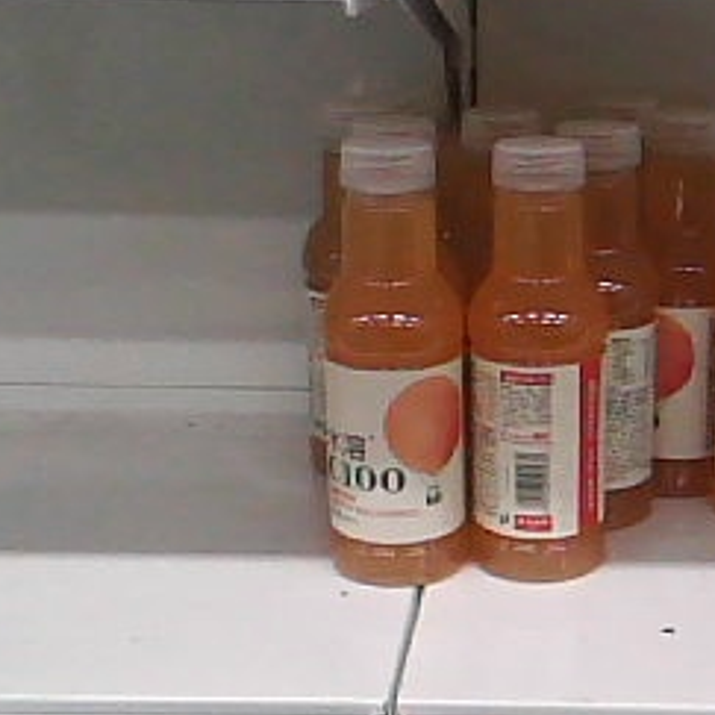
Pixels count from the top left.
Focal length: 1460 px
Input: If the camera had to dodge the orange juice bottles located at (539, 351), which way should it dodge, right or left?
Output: left
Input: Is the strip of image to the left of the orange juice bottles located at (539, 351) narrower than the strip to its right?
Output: no
